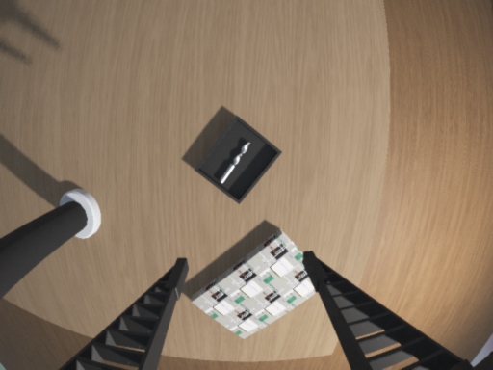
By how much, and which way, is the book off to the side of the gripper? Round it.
Right: 1 in
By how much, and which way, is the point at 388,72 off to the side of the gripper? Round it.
Right: 10 in
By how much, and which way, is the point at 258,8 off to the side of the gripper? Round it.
Right: 1 in
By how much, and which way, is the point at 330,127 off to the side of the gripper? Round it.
Right: 6 in
